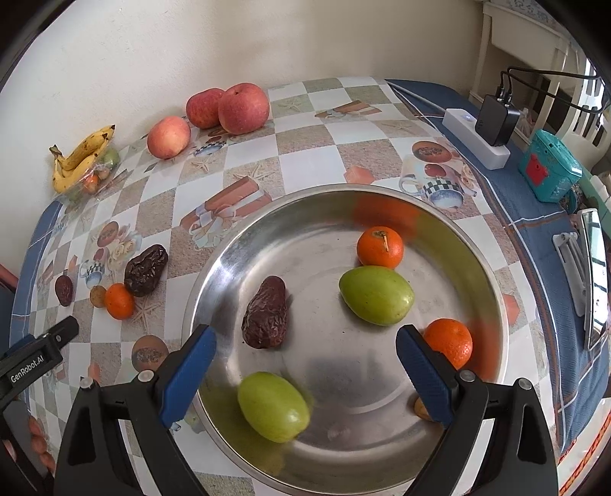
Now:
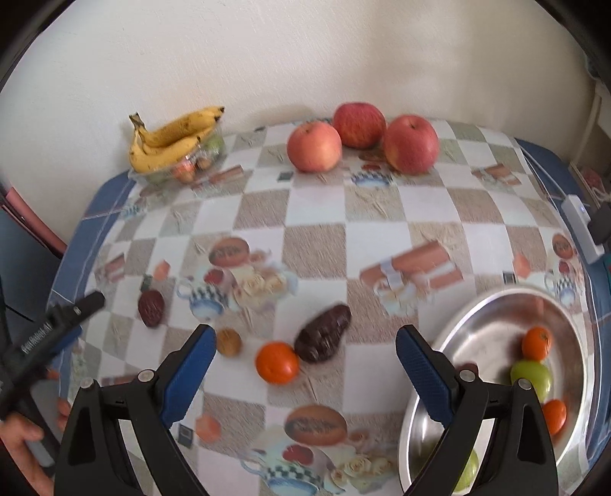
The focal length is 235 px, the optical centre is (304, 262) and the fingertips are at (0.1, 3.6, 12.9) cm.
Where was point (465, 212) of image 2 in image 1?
[286, 146]
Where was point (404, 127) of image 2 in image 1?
[228, 96]
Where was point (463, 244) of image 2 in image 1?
[276, 172]
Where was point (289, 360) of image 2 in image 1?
[122, 295]
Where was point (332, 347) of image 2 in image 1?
[151, 280]
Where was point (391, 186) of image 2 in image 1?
[222, 148]
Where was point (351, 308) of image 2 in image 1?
[170, 249]
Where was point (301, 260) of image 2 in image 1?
[145, 225]
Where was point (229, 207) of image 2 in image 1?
[112, 202]
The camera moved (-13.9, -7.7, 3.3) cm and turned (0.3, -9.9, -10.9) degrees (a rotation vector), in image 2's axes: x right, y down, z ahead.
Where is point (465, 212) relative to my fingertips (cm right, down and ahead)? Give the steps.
In image 1: (286, 146)
Lens distortion: too large to triangulate
Estimated depth ≈ 22.3 cm
Right of the camera ≈ 18.8 cm
Down from the camera ≈ -5.8 cm
From the fingertips = (right, down, depth) − fingertips = (18.8, -5.8, 22.3) − (0.1, 3.6, 12.9) = (18.7, -9.4, 9.4) cm
Between the fingers? no
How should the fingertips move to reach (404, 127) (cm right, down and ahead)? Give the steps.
In image 1: (228, 96)
Lens distortion: too large to triangulate
Estimated depth ≈ 23.3 cm
Right of the camera ≈ 12.2 cm
Down from the camera ≈ -16.5 cm
From the fingertips = (right, down, depth) − fingertips = (12.2, -16.5, 23.3) − (0.1, 3.6, 12.9) = (12.1, -20.1, 10.4) cm
Between the fingers? no
